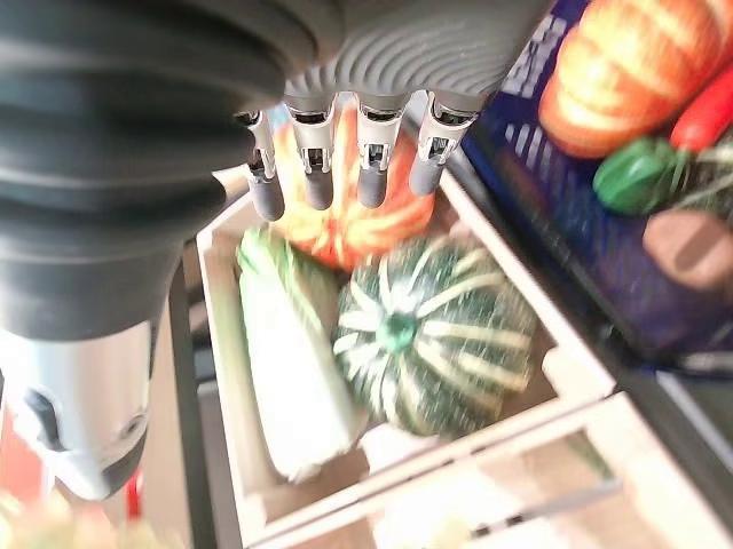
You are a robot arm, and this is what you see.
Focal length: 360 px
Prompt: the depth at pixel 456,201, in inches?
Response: 15 inches.

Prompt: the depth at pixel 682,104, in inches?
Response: 15 inches.

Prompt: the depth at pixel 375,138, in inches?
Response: 5 inches.

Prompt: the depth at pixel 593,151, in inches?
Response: 17 inches.

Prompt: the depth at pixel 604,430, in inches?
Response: 11 inches.

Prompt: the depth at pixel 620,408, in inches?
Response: 10 inches.

